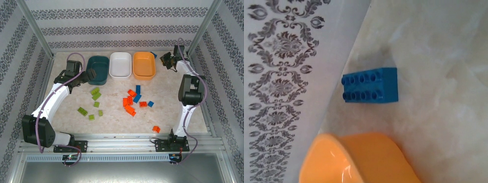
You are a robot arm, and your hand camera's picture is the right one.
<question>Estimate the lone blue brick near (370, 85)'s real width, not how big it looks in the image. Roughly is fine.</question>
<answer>Probably around 0.03 meters.</answer>
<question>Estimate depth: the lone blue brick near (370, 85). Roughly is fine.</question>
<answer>I'd estimate 0.18 meters.</answer>
